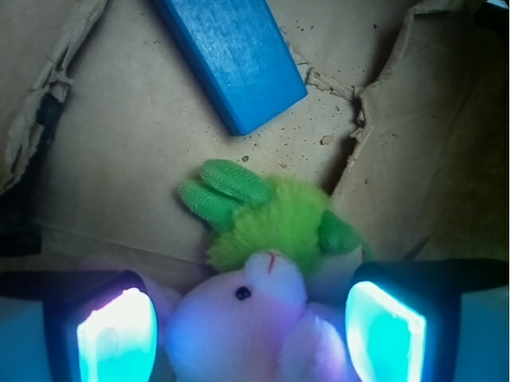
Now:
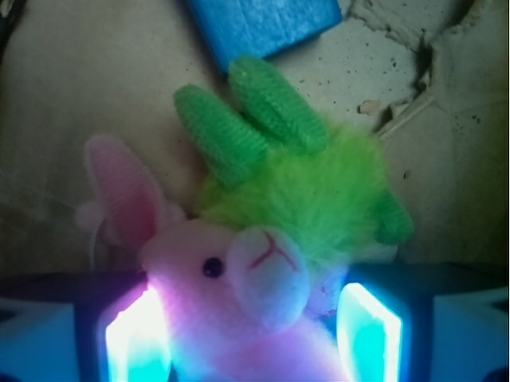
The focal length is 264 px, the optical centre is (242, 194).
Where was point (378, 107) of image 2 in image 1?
[333, 139]
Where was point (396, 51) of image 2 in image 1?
[338, 101]
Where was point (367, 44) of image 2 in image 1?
[320, 100]
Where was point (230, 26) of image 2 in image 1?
[242, 105]
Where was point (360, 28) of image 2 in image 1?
[314, 90]
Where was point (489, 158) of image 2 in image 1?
[408, 159]
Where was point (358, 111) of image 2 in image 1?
[321, 143]
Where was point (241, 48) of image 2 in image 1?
[250, 118]
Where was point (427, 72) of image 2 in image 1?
[361, 112]
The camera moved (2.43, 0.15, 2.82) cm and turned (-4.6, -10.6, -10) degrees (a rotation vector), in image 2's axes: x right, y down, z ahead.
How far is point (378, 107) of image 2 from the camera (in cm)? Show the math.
In image 1: (333, 139)
Lens distortion: small
With the camera's turn undone = (333, 139) rotated by (4.6, 10.6, 10) degrees = (406, 134)
Disparity in x = 406 − 378 = 28 px
Pixels from centre = 406 − 242 = 164 px
Depth = (focal length × move right − pixels from centre × move ahead) / disparity = (264 × 2.43 − 164 × 2.82) / 28 = (641.52 − 462.48) / 28 = 179.04 / 28 = 6.4 cm
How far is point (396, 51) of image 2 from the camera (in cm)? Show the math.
In image 1: (338, 101)
Lens distortion: too large to triangulate
Depth ≈ 7.2 cm
